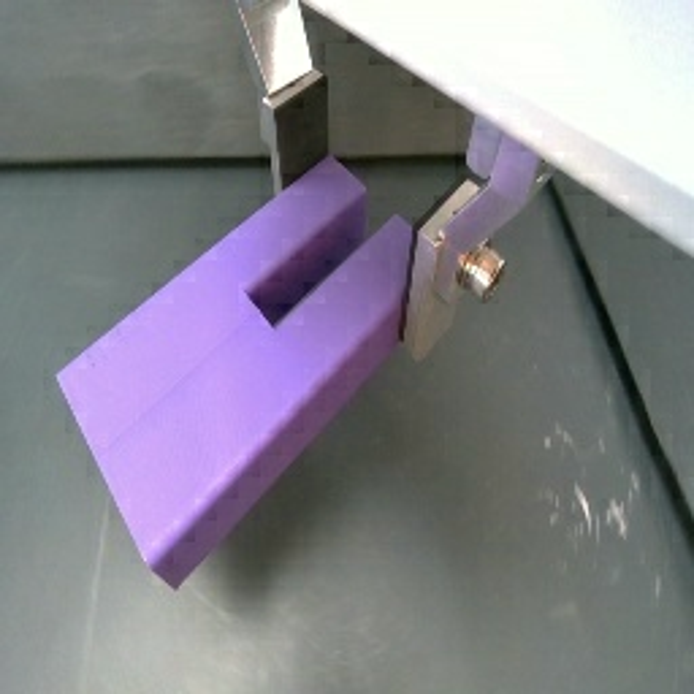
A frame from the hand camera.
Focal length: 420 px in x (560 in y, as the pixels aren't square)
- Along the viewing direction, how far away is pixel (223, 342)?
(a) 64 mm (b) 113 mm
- b
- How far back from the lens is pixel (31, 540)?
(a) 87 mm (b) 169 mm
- b
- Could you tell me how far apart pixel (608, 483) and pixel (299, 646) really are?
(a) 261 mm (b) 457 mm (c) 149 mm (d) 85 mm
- c
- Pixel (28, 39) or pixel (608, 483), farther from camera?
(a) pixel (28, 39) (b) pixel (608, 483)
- a
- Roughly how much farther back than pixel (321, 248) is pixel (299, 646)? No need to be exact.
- 22 mm
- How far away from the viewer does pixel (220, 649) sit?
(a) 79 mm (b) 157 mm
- b
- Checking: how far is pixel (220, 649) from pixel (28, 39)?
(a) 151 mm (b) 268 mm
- b
